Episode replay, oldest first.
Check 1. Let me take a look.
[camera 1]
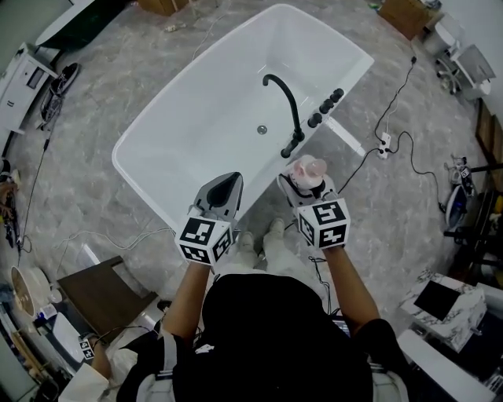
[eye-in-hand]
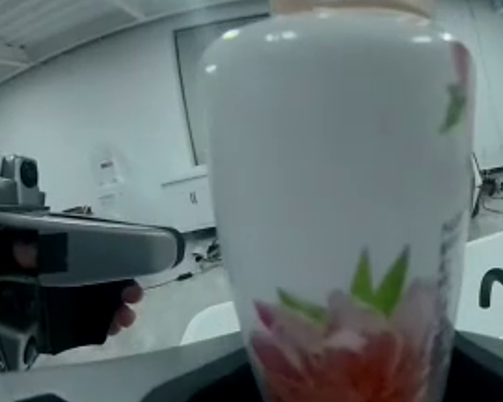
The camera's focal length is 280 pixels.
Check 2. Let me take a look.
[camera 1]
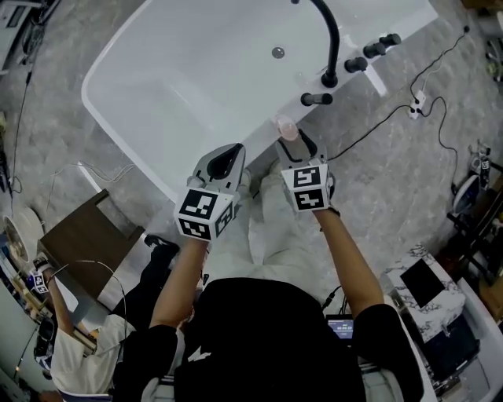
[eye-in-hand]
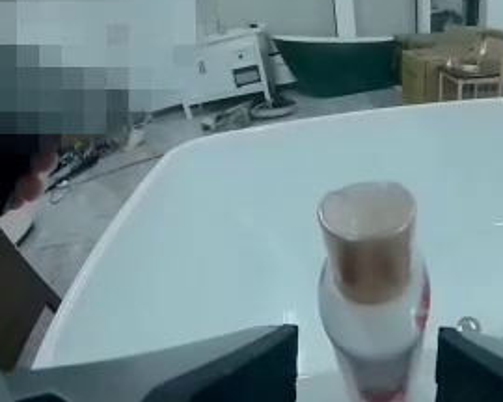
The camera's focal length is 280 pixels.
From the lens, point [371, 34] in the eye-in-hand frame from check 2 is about 10 ft away.
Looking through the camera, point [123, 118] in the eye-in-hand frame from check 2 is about 10 ft away.
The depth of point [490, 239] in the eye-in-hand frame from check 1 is 3 ft.
